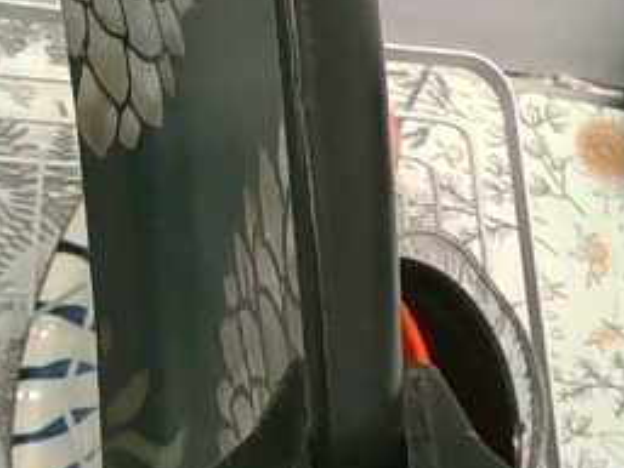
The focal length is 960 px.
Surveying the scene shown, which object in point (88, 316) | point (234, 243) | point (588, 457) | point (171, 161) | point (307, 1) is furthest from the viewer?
point (588, 457)

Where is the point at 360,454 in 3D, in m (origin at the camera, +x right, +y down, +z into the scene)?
(0.005, 0.023, 0.100)

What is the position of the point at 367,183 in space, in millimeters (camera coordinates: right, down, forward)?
(6, -5, 101)

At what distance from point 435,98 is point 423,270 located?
0.710 feet

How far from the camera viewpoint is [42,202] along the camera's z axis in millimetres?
448

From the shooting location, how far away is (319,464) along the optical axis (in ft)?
0.34

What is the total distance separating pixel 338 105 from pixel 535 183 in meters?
0.44

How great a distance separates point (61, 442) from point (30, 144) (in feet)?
0.48

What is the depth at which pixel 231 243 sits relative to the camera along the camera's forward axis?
181mm

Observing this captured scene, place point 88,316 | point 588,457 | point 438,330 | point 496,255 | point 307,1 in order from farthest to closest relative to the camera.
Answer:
point 496,255
point 588,457
point 88,316
point 438,330
point 307,1

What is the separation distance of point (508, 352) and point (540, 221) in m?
0.22

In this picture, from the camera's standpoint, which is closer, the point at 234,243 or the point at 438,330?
the point at 234,243

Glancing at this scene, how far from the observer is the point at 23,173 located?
17.75 inches

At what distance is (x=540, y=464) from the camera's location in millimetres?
297

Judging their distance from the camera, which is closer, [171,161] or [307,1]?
[307,1]

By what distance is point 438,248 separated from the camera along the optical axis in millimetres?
347

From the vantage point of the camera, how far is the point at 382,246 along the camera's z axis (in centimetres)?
10.1

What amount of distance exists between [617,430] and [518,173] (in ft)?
0.56

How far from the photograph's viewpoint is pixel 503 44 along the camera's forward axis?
553 millimetres

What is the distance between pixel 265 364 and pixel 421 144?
0.35 meters

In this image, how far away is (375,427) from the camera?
10.0 centimetres

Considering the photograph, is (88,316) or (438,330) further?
(88,316)

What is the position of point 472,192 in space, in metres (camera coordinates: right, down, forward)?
(0.086, -0.022, 0.506)
